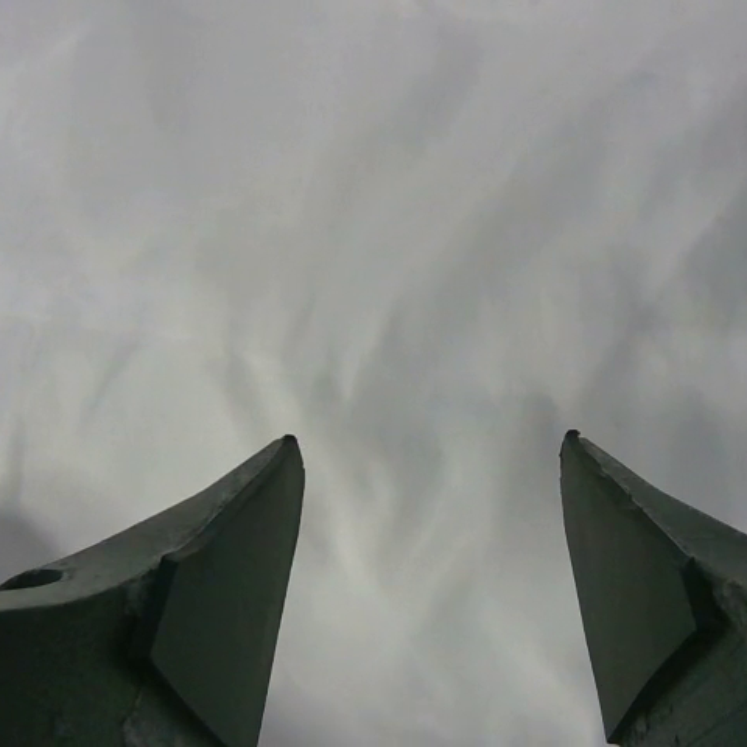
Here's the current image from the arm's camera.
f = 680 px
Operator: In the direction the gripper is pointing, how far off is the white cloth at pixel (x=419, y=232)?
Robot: About 12.1 cm
